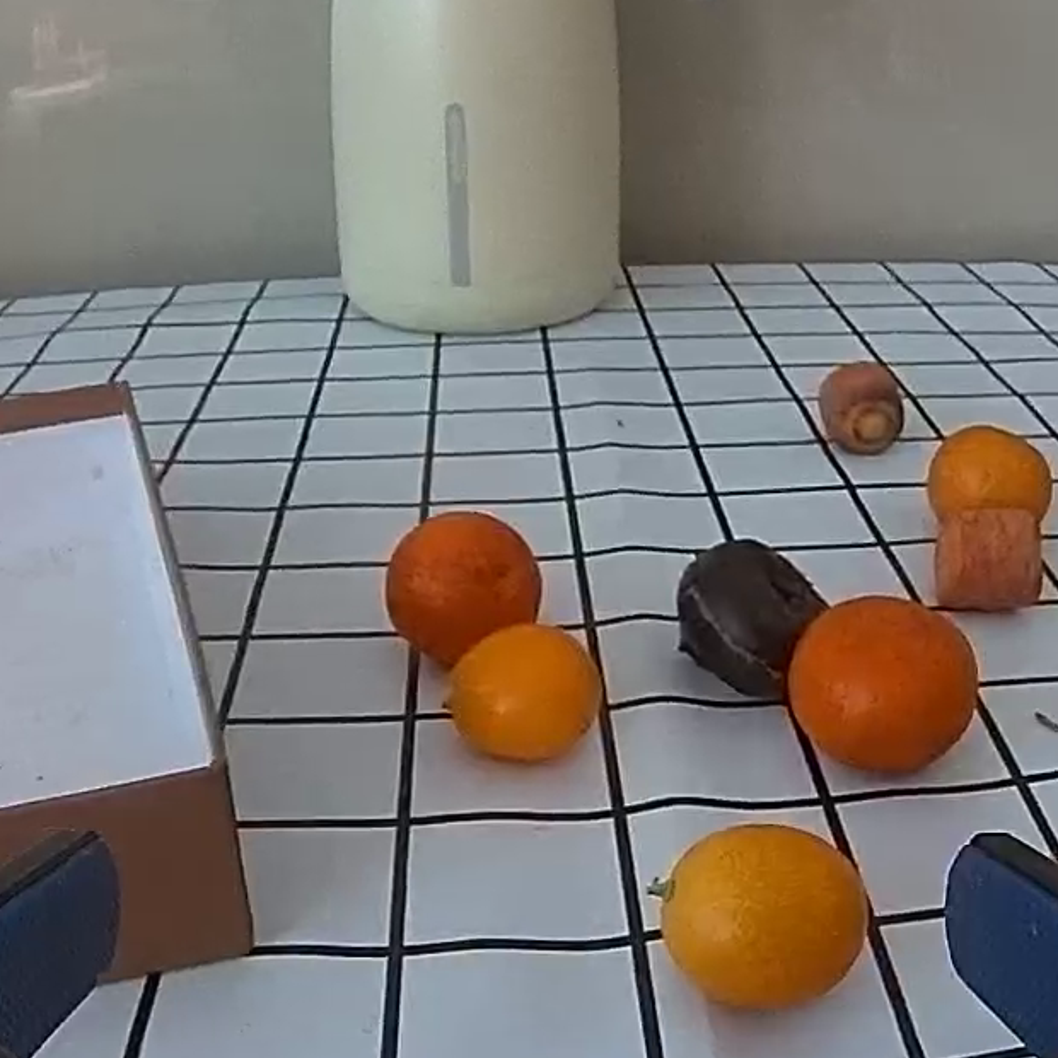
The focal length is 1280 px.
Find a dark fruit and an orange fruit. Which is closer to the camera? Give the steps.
Dark fruit: at (749, 599), depth ≈ 30.4 cm
Orange fruit: at (881, 669), depth ≈ 26.9 cm
Compare the depths: 26.9 < 30.4
Closer to the camera: orange fruit
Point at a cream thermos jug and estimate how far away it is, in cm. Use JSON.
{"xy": [473, 69], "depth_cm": 51.4}
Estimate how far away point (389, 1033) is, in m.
0.219
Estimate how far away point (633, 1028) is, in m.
0.220
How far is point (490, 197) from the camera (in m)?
0.535
